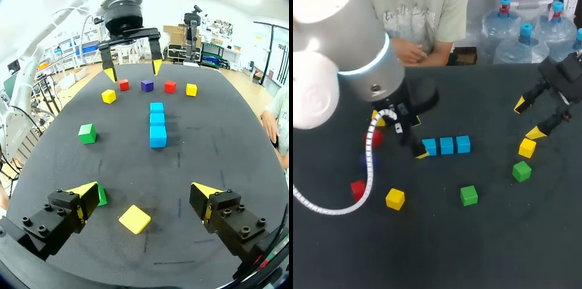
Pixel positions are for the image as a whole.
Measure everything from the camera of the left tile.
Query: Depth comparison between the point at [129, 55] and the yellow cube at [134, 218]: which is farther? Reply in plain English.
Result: My answer is the point at [129, 55].
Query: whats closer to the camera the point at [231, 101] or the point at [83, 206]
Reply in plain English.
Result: The point at [83, 206] is in front.
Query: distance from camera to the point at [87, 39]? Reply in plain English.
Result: Maybe 2.647 m.
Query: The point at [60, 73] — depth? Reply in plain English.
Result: 3.138 m from the camera.
